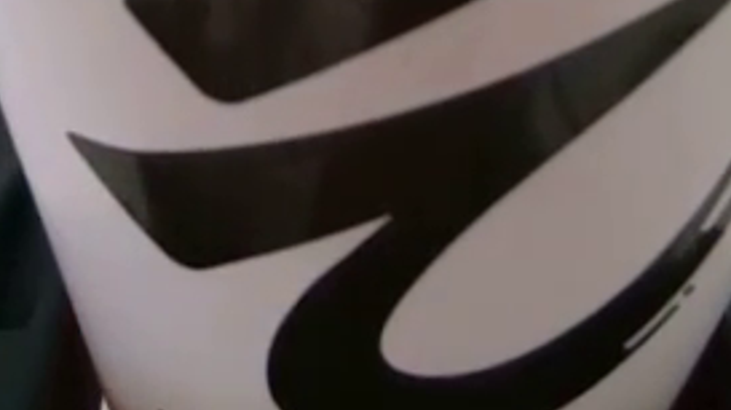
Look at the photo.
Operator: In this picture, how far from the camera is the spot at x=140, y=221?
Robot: 6.7 cm
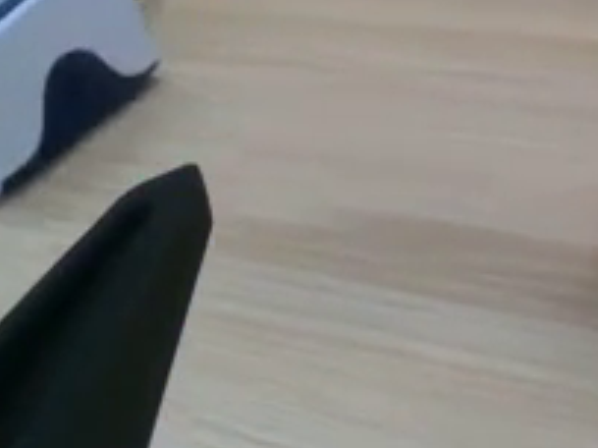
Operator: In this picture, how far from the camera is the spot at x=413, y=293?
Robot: 30.6 cm
